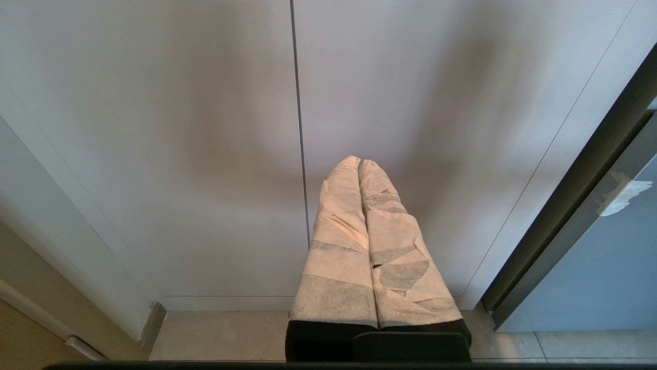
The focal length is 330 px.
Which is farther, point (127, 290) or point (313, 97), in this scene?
point (127, 290)

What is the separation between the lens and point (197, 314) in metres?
1.037

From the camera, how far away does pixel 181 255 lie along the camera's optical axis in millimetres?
811

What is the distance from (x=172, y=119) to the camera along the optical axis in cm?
54.6

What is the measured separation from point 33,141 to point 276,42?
43.9 cm

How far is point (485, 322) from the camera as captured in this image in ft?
3.457

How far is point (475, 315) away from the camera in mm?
1071

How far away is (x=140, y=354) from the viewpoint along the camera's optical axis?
0.893 meters

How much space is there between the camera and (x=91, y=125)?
0.545m

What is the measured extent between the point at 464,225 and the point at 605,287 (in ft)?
1.369

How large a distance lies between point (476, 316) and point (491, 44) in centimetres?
89.1

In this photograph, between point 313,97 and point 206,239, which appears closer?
point 313,97

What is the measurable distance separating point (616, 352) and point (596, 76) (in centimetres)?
93.9

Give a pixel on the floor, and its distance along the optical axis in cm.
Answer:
(226,334), 99.8 cm

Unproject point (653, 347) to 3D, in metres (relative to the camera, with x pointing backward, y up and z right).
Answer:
(-1.004, -0.482, 0.991)

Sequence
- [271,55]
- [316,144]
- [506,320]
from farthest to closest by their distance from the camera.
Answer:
[506,320]
[316,144]
[271,55]

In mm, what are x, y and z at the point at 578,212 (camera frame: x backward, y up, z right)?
(-674, -51, 516)

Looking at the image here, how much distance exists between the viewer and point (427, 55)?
48.4cm
